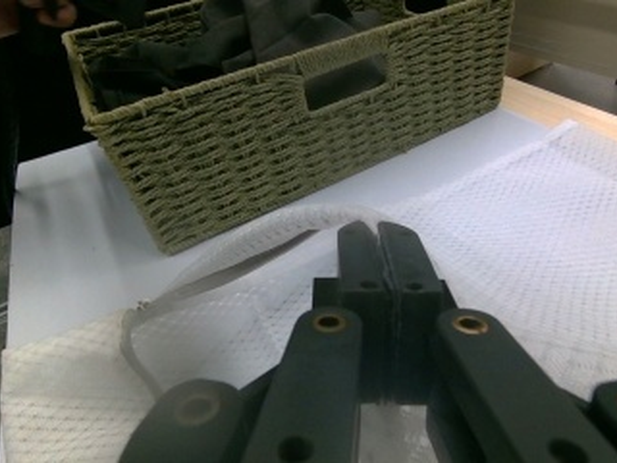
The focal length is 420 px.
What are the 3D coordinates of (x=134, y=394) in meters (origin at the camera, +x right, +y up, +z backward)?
(-0.099, -0.093, -0.246)

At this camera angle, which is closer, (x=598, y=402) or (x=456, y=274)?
(x=598, y=402)

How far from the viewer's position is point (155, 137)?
29.6 cm

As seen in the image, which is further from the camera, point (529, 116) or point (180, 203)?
point (529, 116)

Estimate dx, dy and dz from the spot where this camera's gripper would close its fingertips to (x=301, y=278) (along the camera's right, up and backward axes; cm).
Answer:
(-2.1, -2.6, -17.6)

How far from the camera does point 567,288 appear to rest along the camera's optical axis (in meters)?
0.256

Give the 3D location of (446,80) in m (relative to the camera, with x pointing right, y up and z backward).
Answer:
(0.131, 0.144, -0.389)

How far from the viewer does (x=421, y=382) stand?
0.080 m

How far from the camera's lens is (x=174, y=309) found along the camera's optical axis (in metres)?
0.278

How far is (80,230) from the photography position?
399 mm

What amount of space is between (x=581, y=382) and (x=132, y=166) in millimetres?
309

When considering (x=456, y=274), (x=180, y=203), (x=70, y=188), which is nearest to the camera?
(x=456, y=274)

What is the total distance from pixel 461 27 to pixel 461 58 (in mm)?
28

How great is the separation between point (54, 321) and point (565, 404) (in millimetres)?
344

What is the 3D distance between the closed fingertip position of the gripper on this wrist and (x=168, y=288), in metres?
0.228

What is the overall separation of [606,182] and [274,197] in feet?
0.898

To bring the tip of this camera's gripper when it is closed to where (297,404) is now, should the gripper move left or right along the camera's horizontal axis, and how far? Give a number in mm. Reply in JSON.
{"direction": "left", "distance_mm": 18}

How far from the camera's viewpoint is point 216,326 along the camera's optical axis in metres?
0.271

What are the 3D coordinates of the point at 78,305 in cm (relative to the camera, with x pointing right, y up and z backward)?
(-17.1, -5.6, -32.4)

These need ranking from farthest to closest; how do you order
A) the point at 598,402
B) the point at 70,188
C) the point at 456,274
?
the point at 70,188, the point at 456,274, the point at 598,402

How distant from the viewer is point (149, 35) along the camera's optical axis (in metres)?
0.491

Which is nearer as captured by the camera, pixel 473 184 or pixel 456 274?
pixel 456 274

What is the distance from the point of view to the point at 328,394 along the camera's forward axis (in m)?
0.055

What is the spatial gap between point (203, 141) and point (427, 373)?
0.270 meters

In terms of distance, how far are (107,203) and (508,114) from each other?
42.0cm

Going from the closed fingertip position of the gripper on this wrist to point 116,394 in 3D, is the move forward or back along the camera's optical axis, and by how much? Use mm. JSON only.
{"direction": "forward", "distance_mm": 135}

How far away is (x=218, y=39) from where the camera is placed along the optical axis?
372mm
